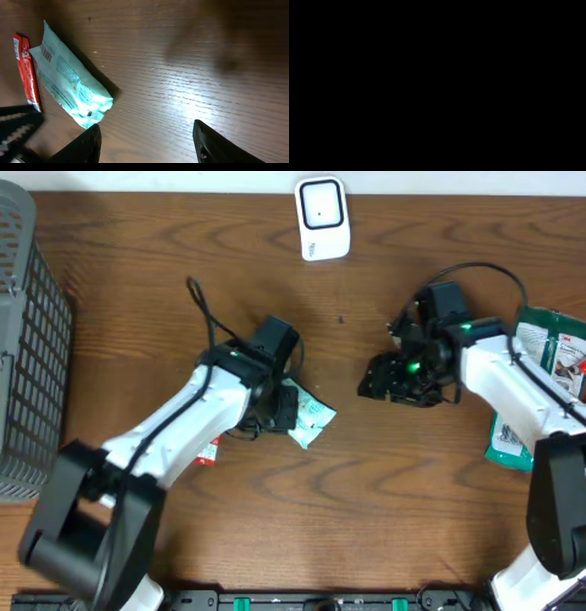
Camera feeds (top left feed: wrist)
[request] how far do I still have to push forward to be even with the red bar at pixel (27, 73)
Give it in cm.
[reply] Approx. 15.6 cm
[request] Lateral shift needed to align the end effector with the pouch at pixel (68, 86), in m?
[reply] 0.092 m left
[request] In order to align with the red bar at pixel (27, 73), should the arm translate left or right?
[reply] Left
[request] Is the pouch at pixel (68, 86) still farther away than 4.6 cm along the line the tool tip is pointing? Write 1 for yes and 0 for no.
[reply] 1
